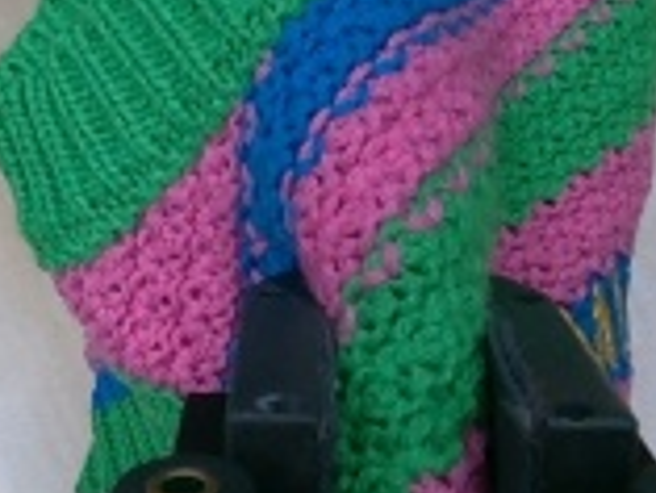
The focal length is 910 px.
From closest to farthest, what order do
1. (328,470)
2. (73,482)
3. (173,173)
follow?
(328,470), (173,173), (73,482)

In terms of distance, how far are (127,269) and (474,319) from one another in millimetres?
42

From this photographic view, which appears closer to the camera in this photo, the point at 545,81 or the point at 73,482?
the point at 545,81

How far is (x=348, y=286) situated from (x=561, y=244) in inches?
1.50

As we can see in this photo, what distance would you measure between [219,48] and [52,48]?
24mm

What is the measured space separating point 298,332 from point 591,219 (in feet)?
0.155

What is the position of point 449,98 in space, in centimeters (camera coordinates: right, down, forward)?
(1.2, -1.4, 8.9)

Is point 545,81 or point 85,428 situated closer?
point 545,81

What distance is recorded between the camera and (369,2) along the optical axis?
0.093m

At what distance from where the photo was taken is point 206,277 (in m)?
0.100

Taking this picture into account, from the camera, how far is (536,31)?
4.30 inches

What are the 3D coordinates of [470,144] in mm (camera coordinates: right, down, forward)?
(14, -10, 90)

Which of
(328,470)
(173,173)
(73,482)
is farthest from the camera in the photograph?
(73,482)

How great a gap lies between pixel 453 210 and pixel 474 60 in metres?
0.018

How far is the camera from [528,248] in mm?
111

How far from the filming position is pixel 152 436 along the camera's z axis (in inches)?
4.53

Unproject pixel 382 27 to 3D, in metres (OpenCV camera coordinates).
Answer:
(0.005, -0.022, 0.091)

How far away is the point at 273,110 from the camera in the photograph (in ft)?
0.305

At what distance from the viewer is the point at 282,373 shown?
0.253ft

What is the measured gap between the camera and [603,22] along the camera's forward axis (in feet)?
0.365

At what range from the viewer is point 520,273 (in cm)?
11.1

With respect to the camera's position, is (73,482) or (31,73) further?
(73,482)

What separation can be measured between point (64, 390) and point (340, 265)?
14.5 cm
